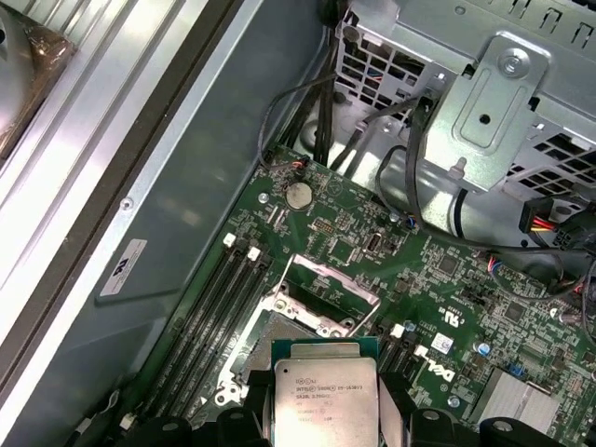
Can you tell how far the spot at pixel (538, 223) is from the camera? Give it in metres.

0.24

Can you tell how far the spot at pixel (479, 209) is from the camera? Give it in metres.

0.29

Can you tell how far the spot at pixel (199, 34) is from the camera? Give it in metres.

0.14

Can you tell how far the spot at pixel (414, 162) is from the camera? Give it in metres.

0.21

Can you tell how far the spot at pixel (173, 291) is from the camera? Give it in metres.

0.26

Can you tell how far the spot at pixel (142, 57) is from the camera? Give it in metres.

0.33

